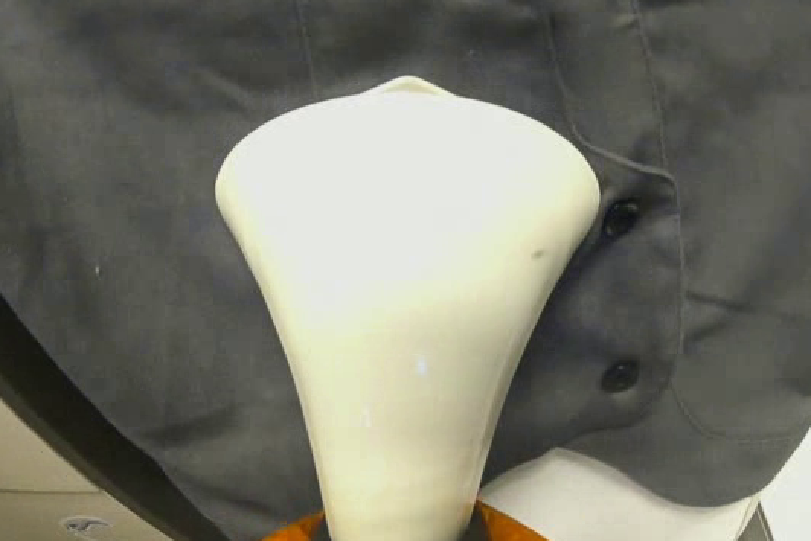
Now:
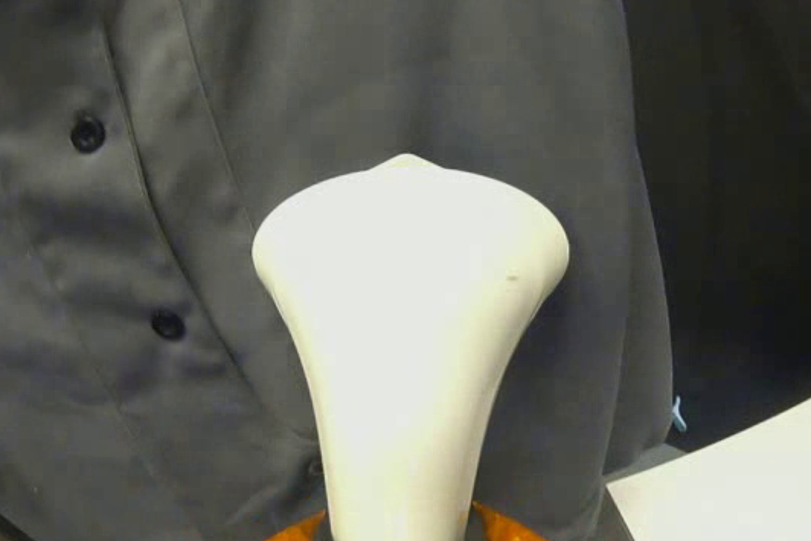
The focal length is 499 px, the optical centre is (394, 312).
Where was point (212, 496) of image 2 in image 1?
hidden
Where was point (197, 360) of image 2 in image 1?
[494, 22]
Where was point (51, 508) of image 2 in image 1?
[125, 295]
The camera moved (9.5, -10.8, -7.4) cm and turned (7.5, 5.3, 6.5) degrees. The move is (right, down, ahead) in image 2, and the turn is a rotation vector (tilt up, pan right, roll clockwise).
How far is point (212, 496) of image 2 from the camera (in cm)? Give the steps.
Match in image 1: hidden, so can't triangulate
Estimated depth: about 23.9 cm
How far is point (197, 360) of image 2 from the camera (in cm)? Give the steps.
Match in image 1: (494, 22)
Lens distortion: too large to triangulate
Estimated depth: about 21.0 cm
